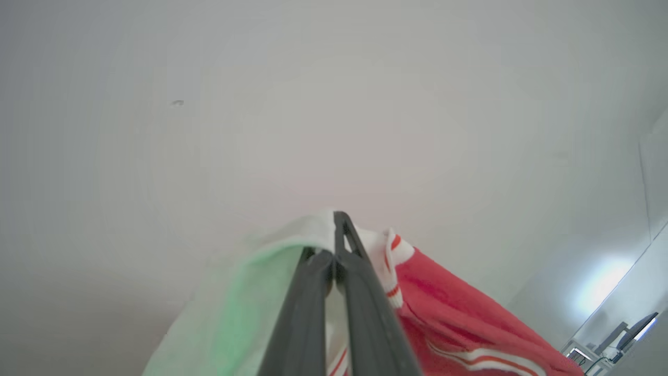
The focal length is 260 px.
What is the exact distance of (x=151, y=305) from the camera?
272mm

